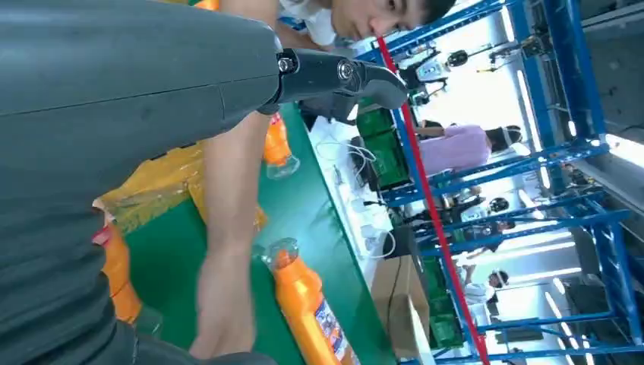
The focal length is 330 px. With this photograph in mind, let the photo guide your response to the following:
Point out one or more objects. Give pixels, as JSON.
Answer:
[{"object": "bottle", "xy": [307, 312]}]

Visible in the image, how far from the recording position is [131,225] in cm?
34.7

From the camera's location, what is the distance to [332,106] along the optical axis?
32.38 inches

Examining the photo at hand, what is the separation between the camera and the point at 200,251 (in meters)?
0.420

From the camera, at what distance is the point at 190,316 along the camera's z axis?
1.239 ft

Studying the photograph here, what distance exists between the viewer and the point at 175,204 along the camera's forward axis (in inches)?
16.05

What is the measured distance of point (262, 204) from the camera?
22.54 inches

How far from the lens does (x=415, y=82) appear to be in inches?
128.36

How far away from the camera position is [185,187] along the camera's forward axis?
1.401 feet
